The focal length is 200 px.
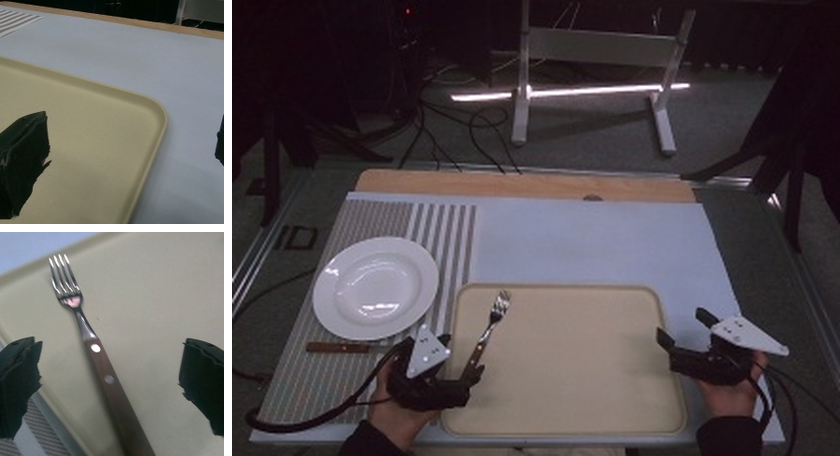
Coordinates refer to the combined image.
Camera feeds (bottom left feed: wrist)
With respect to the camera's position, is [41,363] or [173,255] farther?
[173,255]

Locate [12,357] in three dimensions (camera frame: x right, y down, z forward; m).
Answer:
(-0.038, 0.005, 0.074)

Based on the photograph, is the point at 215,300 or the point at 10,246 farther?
the point at 10,246

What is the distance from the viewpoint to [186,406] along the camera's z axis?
14.7cm

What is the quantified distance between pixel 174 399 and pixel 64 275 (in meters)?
0.16

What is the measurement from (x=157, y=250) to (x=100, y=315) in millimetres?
138

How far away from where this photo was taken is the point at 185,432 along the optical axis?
137mm

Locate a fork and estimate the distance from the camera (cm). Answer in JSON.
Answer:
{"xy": [89, 332], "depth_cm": 17.2}

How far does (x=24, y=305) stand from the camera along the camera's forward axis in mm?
186

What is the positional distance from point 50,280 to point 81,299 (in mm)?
45

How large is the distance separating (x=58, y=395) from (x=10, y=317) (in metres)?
0.09

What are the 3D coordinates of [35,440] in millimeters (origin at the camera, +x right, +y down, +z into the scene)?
(-48, 61, 122)

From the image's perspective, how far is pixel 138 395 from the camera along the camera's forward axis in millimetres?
148

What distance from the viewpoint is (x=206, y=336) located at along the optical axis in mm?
187

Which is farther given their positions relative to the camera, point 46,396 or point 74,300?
point 74,300

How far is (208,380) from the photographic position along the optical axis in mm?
84

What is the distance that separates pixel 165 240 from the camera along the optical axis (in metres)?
0.28

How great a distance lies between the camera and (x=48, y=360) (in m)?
0.15
